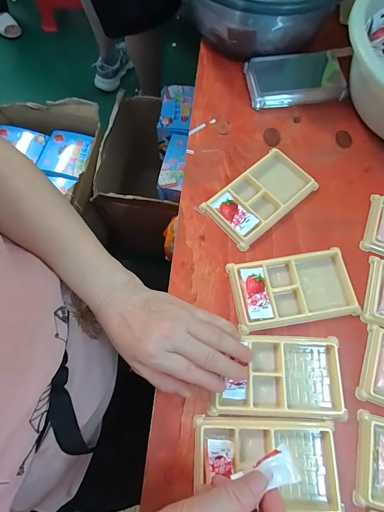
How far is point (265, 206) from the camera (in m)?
0.374
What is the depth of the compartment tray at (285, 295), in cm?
34.0
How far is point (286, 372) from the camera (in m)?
0.303
